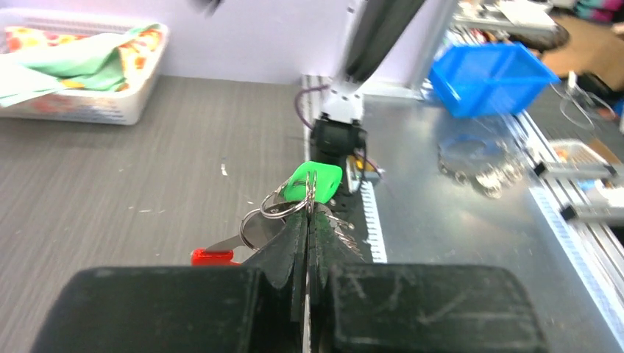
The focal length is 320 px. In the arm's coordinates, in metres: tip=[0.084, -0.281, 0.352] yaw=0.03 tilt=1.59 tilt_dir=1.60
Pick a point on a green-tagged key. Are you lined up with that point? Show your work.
Green-tagged key: pixel (295, 190)
Going straight down, the gripper lands at: (306, 216)
Gap right in the picture ≈ -0.006 m
Gap up in the picture ≈ 0.003 m
Picture right, in the arm's axes = (cos(yaw), sin(yaw)) = (cos(0.03), sin(0.03)) = (1.000, 0.030)
Picture up, in the arm's axes = (-sin(yaw), cos(yaw)) = (-0.030, 1.000)
Move = gap right × picture right + gap up × picture up = -0.006 × (1.000, 0.030) + 0.003 × (-0.030, 1.000) = (-0.006, 0.003) m
New position = tip + move = (0.084, -0.281) + (-0.006, 0.003) = (0.078, -0.278) m
Length of the move = √((-0.006)² + 0.003²) = 0.007 m
Lined up (within 0.02 m)? 0.007 < 0.02, so yes
